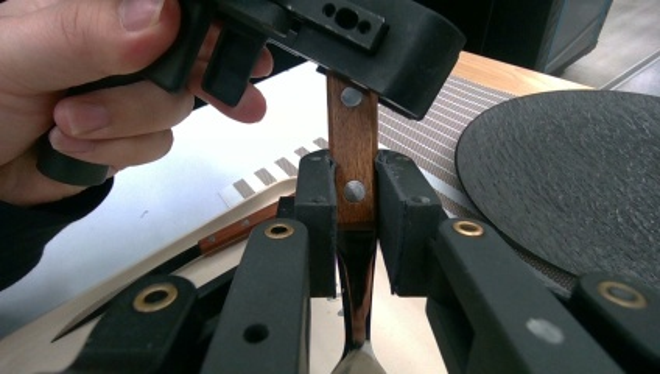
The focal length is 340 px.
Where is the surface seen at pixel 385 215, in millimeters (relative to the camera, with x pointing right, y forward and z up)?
(14, 88, -8)

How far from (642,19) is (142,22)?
2.632 meters

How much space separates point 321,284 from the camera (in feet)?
0.263

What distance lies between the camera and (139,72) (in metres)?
0.119

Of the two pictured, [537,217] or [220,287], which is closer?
[220,287]

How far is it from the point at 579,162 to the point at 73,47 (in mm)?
312

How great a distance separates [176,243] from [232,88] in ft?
0.546

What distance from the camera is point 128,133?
14.0 cm

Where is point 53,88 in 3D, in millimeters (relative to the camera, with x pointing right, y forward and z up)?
(-99, 120, 35)

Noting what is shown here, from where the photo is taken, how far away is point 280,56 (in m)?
0.515

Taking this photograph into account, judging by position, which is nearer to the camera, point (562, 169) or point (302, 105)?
point (562, 169)

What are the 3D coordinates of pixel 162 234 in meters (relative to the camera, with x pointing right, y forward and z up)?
(-0.137, 0.278, -0.039)

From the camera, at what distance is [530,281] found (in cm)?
5.7

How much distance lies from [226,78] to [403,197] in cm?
8.7

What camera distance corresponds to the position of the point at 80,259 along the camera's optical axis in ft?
0.885

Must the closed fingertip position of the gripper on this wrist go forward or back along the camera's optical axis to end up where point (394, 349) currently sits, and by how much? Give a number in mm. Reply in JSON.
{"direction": "forward", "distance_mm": 73}

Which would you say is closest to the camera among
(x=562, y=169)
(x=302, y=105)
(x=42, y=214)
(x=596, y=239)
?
(x=42, y=214)

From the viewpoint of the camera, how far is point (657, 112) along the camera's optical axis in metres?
0.270

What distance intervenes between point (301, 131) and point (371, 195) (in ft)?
0.917

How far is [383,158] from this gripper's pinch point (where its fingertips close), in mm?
25

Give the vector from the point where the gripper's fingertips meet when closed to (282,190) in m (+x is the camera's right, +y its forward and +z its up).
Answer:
(-0.048, 0.173, 0.003)

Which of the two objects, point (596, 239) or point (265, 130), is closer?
point (596, 239)

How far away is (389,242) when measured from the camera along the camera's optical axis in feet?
0.279

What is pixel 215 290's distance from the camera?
0.223ft

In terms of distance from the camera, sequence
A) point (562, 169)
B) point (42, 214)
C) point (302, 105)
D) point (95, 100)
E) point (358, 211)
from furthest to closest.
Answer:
point (302, 105) → point (562, 169) → point (42, 214) → point (95, 100) → point (358, 211)

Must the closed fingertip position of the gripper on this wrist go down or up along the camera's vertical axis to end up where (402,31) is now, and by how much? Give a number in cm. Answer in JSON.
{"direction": "up", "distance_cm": 4.7}

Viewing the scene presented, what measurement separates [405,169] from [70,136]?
0.433 ft
